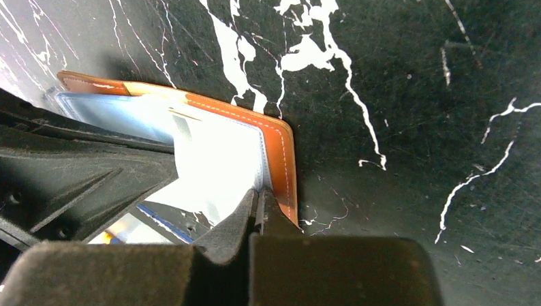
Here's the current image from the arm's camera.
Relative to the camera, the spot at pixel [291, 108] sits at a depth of 11.1 centimeters.
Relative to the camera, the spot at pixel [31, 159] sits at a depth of 13.5 centimeters.
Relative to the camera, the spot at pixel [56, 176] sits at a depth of 14.4 centimeters.
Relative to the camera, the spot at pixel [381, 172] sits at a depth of 10.6 centimeters.
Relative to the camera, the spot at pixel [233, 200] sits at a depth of 17.1 centimeters.
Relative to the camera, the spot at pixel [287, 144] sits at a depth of 12.1 centimeters.
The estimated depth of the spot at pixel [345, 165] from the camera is 11.4 centimeters.
